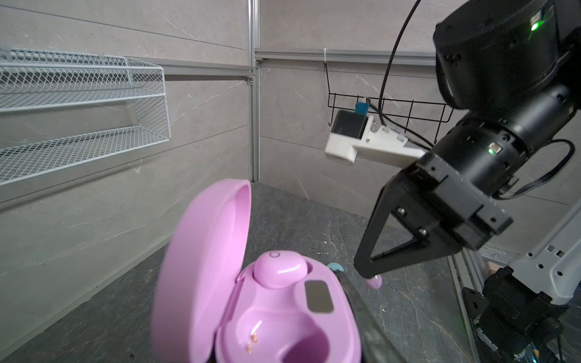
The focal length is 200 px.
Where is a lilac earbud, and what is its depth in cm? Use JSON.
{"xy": [281, 267], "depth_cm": 7.8}
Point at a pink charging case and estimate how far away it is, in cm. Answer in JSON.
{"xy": [271, 313], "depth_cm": 6.6}
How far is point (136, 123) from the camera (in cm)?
45.4
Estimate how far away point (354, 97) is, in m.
0.655
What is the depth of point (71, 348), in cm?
34.5
